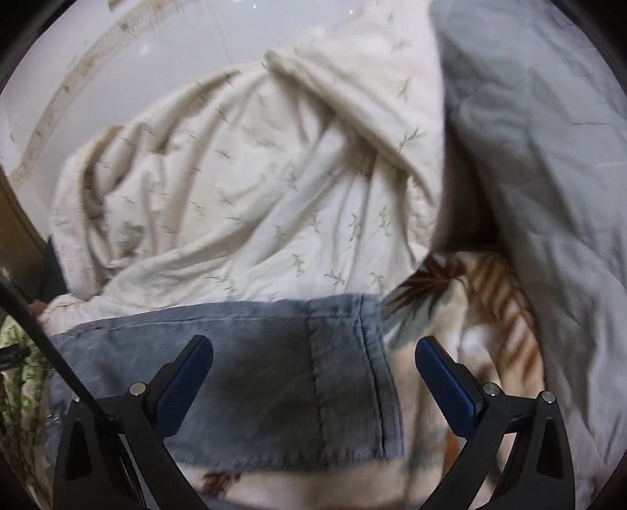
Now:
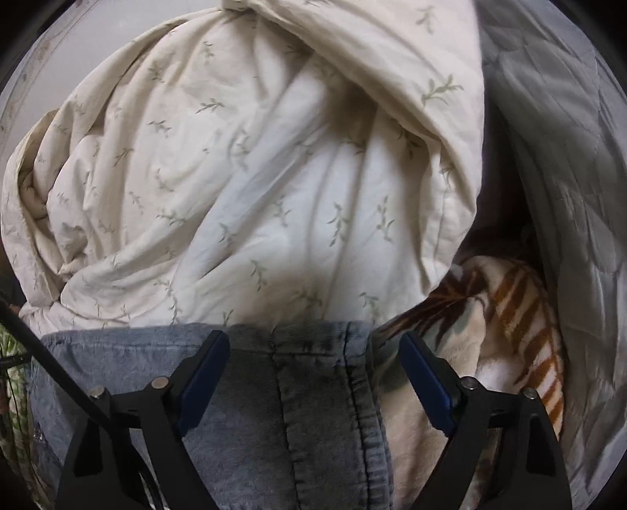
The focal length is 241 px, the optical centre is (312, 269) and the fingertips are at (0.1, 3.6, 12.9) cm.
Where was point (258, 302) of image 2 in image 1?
[297, 284]
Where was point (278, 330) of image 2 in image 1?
[312, 300]
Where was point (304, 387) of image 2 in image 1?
[330, 347]
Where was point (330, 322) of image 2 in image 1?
[350, 293]
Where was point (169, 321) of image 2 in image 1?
[224, 299]
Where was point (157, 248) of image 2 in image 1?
[220, 243]
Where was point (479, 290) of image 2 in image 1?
[460, 274]
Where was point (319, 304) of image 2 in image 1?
[342, 282]
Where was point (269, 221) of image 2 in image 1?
[306, 227]
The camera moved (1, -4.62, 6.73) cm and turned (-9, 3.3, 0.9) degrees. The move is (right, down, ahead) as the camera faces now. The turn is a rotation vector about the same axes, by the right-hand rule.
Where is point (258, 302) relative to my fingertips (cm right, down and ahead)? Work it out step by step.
Match in image 1: (297, 284)
Lens distortion: small
Without the rotation = (297, 284) rotated by (9, -3.3, -0.9) degrees = (283, 246)
Shift in y = 246 - 302 = -56 px
Pixels from centre = 246 - 269 = -23 px
Depth = (focal length * move down - pixels from centre * move ahead) / shift = (241 * (-4.62) - (-23) * 6.73) / (-56) = (-1113.42 - (-154.79)) / (-56) = -958.63 / (-56) = 17.1 cm
Right of the camera: about -4.0 cm
Down from the camera: about 2.4 cm
From the fingertips = (right, down, depth) - fingertips = (-4.0, 2.4, 17.1) - (0.1, 3.6, 12.9) = (-4.1, -1.2, 4.2) cm
Is that point where the fingertips would close? no
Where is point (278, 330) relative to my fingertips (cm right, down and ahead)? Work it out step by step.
Match in image 1: (312, 300)
Lens distortion: small
Without the rotation = (312, 300) rotated by (9, -3.3, -0.9) degrees = (298, 262)
Shift in y = 262 - 330 = -68 px
Pixels from centre = 262 - 269 = -7 px
Depth = (focal length * move down - pixels from centre * move ahead) / shift = (241 * (-4.62) - (-7) * 6.73) / (-68) = (-1113.42 - (-47.11)) / (-68) = -1066.31 / (-68) = 15.7 cm
Right of the camera = (x - centre x) * depth / focal length = (278 - 312) * 15.7 / 241 = -2.2 cm
Down from the camera = (y - centre y) * depth / focal length = (330 - 269) * 15.7 / 241 = 4.0 cm
From the fingertips = (right, down, depth) - fingertips = (-2.2, 4.0, 15.7) - (0.1, 3.6, 12.9) = (-2.3, 0.4, 2.8) cm
Is that point where the fingertips would close? no
